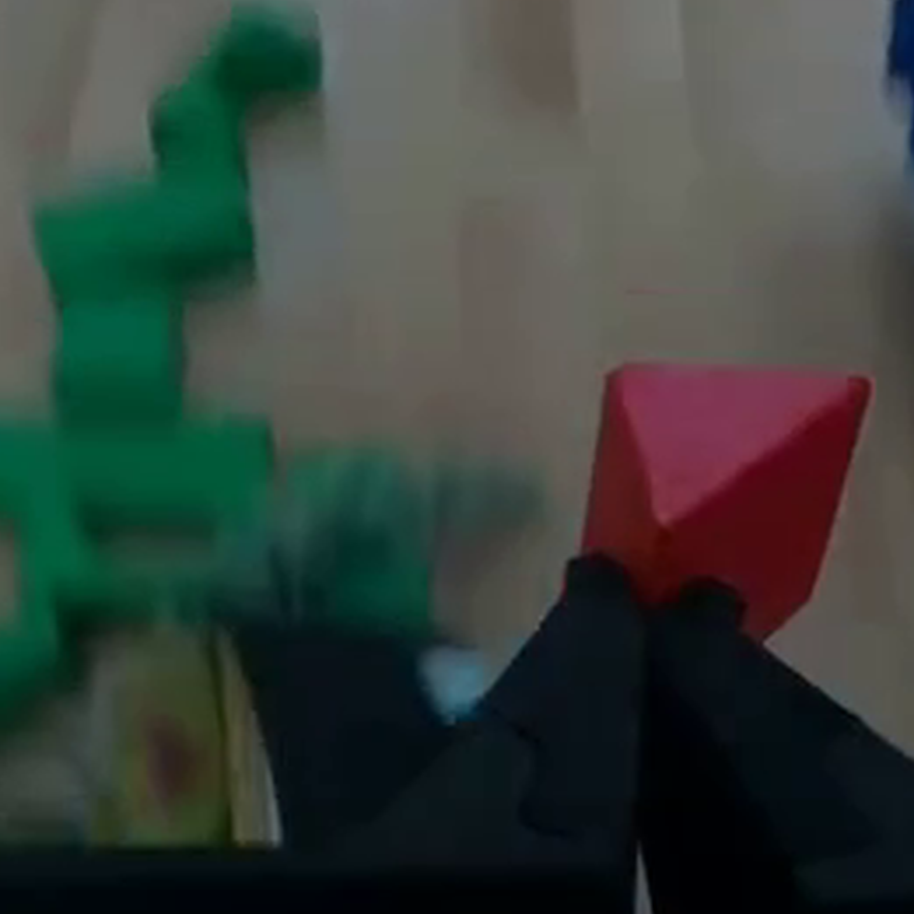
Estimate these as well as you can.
On which side should I place a label so it stays clear of the small green block at (134, 232), left or right?
[A] right [B] left
Answer: [A] right
Which way, left or right in the camera view, would the small green block at (134, 232) need to slide to close the horizontal gap with the red block at (726, 439)?
[A] right [B] left
Answer: [A] right
With view-space z negative in front of the camera, would the red block at (726, 439) or the small green block at (134, 232) have a z of smaller magnitude? Pick the small green block at (134, 232) or the red block at (726, 439).
[A] the red block [B] the small green block
Answer: [A] the red block
Is the claim 'the red block at (726, 439) is nearer the camera than the small green block at (134, 232)' false?
[A] yes [B] no
Answer: [B] no
